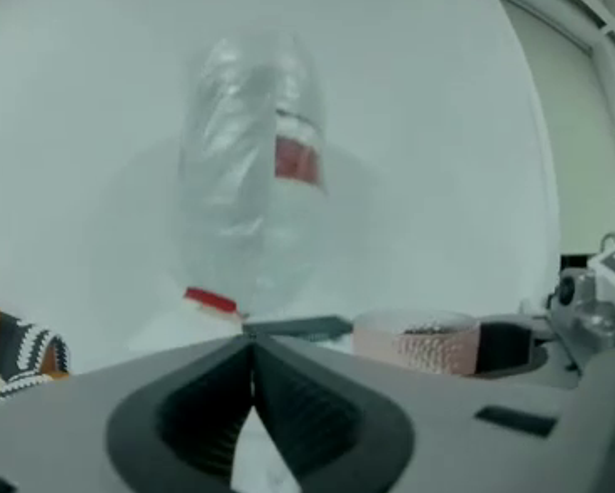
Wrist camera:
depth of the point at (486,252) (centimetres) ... 69.4
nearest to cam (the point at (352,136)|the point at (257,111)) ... point at (257,111)
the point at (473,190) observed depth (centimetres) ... 67.4
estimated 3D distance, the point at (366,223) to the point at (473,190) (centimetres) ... 35.2
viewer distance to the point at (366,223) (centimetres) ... 62.2
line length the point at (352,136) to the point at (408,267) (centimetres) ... 35.7
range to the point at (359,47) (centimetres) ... 60.6
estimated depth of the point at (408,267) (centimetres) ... 64.6
